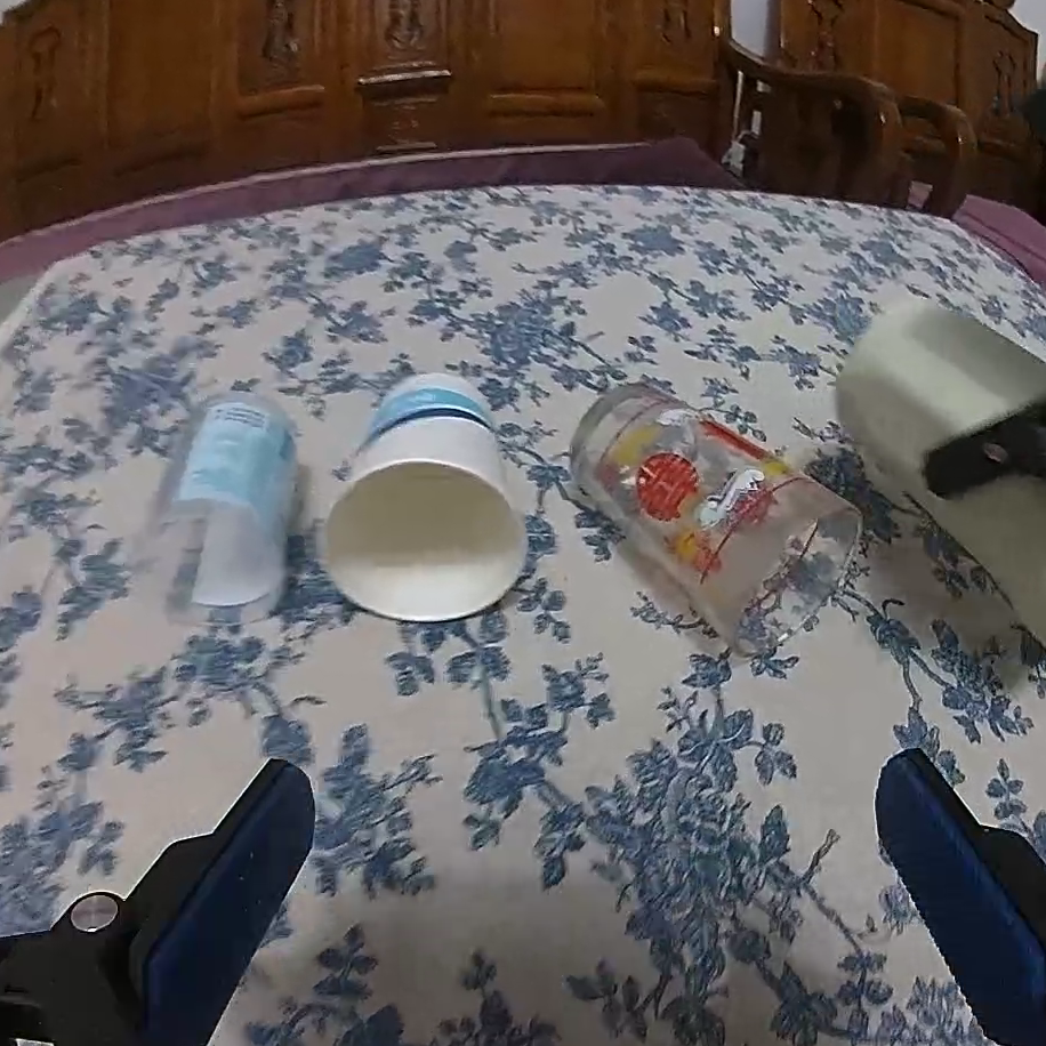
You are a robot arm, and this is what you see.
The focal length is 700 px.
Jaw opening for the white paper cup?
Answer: 65 millimetres
